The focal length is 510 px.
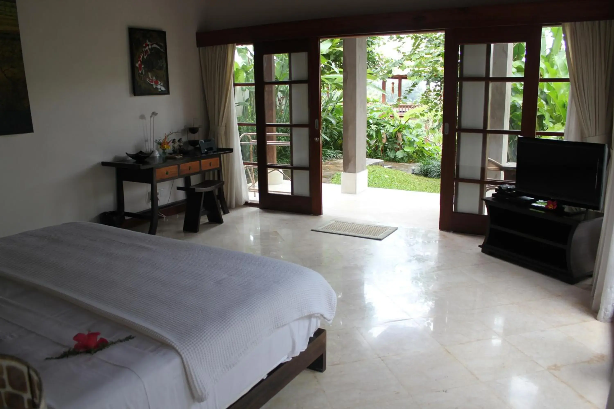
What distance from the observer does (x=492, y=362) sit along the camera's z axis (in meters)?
2.75

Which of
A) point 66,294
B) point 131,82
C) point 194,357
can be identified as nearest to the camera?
point 194,357

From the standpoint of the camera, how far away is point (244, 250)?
186 inches

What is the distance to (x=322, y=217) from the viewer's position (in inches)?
228

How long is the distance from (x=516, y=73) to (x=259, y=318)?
205 inches

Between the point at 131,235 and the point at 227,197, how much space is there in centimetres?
329

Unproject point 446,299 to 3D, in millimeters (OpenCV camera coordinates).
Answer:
(974, 662, 3568)

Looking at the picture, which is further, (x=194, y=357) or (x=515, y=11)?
(x=515, y=11)

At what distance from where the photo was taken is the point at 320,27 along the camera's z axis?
5.36 m

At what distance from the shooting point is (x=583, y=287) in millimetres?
3760

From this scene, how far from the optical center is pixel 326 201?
21.6ft

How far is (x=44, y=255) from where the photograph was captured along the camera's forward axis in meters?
2.71

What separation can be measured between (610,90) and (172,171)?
3.99 meters

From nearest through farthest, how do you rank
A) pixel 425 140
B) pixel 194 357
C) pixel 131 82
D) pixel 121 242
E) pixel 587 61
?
pixel 194 357 → pixel 121 242 → pixel 587 61 → pixel 131 82 → pixel 425 140

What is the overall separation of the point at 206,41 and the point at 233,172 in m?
1.58

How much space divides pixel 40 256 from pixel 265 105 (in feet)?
12.0

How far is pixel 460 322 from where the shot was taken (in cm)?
321

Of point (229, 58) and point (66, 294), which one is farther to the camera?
point (229, 58)

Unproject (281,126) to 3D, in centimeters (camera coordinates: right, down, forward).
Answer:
(-30, -91, 594)

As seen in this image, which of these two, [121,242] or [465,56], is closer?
[121,242]

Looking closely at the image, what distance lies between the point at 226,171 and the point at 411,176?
3437 millimetres

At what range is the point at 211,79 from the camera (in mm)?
6121

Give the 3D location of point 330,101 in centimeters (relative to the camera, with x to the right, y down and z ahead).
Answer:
(40, -176, 877)
